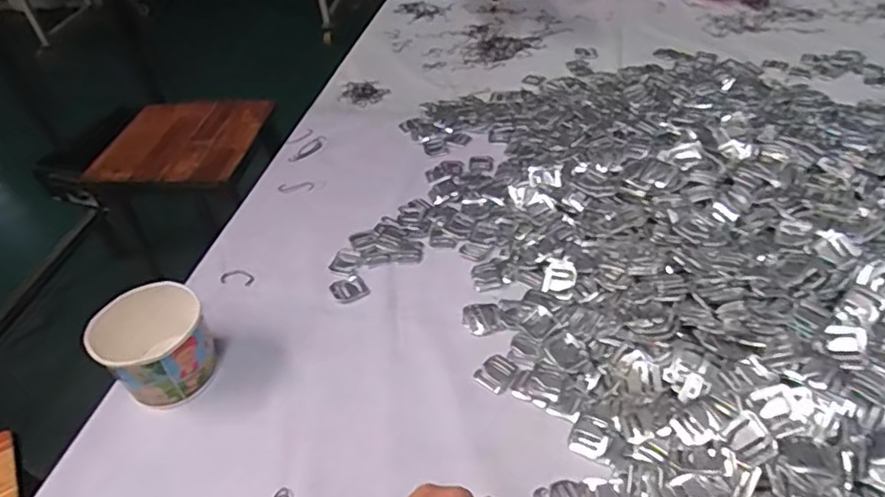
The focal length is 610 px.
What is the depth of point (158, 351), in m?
0.508
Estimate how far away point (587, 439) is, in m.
0.478
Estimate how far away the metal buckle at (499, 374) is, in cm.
53.9
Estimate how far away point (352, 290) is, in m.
0.624
